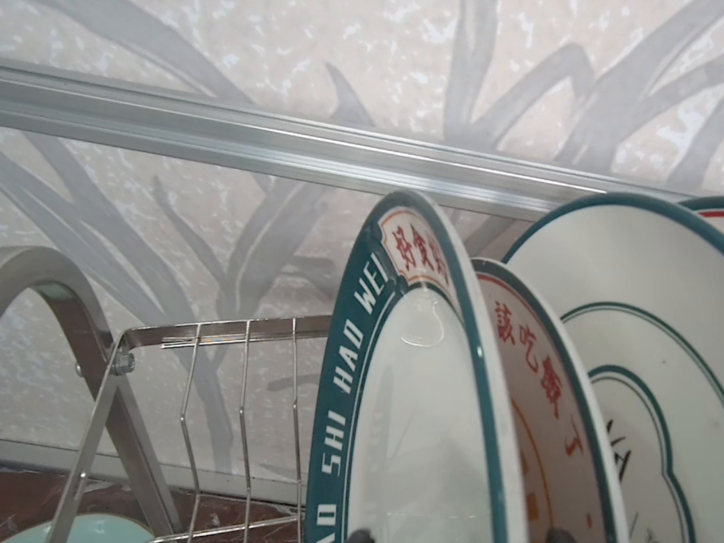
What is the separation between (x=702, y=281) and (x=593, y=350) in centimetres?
6.4

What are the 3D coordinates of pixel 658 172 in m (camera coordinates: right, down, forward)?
(0.204, -0.064, 0.304)

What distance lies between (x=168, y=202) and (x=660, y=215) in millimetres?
359

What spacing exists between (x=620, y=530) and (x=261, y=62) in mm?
316

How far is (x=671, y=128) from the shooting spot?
0.286 meters

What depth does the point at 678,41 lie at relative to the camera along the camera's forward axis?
0.260 meters

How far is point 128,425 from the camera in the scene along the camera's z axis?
0.269 metres

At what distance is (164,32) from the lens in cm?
33.2

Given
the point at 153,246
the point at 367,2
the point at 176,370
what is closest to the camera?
the point at 367,2

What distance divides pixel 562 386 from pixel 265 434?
47.7 centimetres

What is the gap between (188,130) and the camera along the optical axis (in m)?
0.336

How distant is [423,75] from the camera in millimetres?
308

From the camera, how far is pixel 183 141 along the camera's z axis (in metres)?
0.336

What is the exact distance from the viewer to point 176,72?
1.132ft

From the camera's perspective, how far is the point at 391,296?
199 millimetres

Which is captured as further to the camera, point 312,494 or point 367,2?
point 367,2

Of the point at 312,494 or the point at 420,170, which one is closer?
the point at 312,494

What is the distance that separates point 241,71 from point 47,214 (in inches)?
8.30

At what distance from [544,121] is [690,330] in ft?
0.671

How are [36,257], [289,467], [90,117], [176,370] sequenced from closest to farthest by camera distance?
[36,257]
[90,117]
[176,370]
[289,467]

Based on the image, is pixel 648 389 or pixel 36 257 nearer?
pixel 648 389

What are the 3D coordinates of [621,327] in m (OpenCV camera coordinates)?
(0.097, 0.020, 0.166)

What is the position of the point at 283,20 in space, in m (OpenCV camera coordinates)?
(-0.044, -0.143, 0.310)
